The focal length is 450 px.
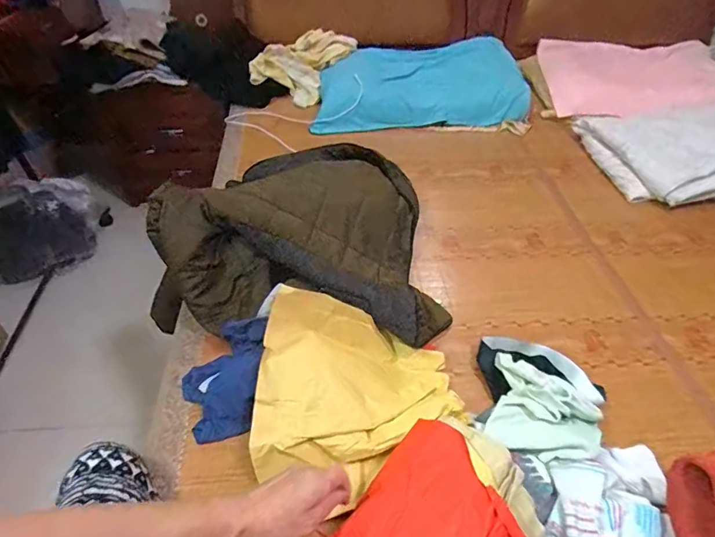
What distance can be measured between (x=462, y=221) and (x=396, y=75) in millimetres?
593

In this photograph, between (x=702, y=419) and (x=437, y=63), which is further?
(x=437, y=63)

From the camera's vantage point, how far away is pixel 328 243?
2.797 feet

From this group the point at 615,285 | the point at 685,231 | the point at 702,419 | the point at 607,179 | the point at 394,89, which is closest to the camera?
the point at 702,419

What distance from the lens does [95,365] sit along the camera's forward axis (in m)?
1.167

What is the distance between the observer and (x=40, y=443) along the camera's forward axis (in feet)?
3.586

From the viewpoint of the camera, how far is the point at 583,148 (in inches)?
51.08

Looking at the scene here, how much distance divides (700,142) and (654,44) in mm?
552

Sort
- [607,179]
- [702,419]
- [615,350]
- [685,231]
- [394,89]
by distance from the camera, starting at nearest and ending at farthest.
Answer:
[702,419]
[615,350]
[685,231]
[607,179]
[394,89]

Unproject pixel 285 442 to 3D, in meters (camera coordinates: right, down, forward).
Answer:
(-0.098, 0.239, 0.623)

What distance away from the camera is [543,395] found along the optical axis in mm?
653

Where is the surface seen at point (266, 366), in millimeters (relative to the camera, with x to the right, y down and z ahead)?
(-133, 144, 668)

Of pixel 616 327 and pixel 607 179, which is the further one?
pixel 607 179

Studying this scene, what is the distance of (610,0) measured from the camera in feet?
5.015

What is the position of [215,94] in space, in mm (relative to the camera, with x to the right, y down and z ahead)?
(-469, -576, 1505)

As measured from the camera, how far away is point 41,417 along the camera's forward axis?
1113 mm

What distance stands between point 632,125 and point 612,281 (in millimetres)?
602

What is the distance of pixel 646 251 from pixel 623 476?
577 millimetres

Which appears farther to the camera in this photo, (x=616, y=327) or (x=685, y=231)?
(x=685, y=231)

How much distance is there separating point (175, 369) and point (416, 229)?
575mm

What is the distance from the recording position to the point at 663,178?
1.141m

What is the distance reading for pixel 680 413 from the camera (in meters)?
0.731

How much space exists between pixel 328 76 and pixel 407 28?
25.89 inches
